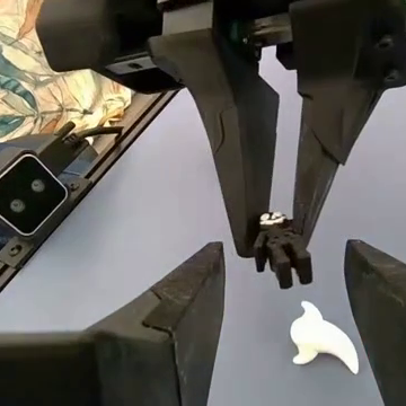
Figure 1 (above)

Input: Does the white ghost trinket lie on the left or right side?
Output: right
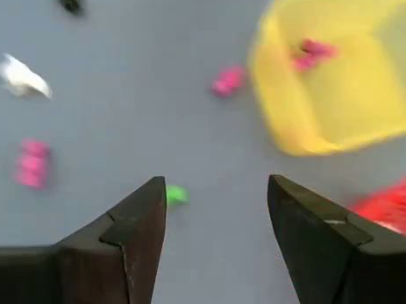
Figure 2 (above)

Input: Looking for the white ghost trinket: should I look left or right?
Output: left
